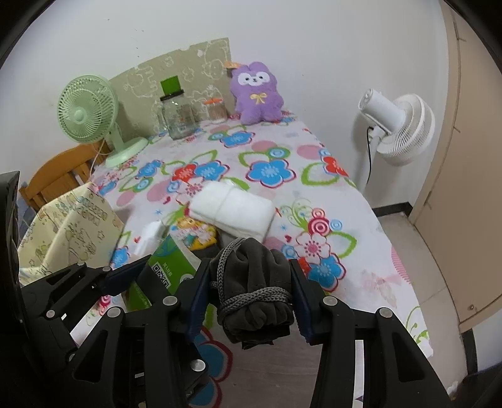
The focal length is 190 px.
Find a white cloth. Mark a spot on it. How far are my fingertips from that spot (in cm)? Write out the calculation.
Where the fingertips would meet: at (251, 268), depth ≈ 12.9 cm
White cloth: at (243, 214), depth ≈ 20.5 cm
Forward = object depth - fingertip depth = 20.5 - 12.9 = 7.6 cm
Right of the fingertips ≈ -0.8 cm
Down from the fingertips ≈ -3.7 cm
Straight-line distance = sqrt(forward^2 + right^2 + down^2) = sqrt(7.6^2 + (-0.8)^2 + (-3.7)^2) = 8.5 cm
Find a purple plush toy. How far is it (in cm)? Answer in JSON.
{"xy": [253, 85], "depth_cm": 44.3}
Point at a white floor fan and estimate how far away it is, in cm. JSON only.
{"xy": [401, 133], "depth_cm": 42.5}
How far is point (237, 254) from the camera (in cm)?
10.8
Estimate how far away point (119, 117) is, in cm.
53.7
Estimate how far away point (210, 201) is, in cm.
20.8
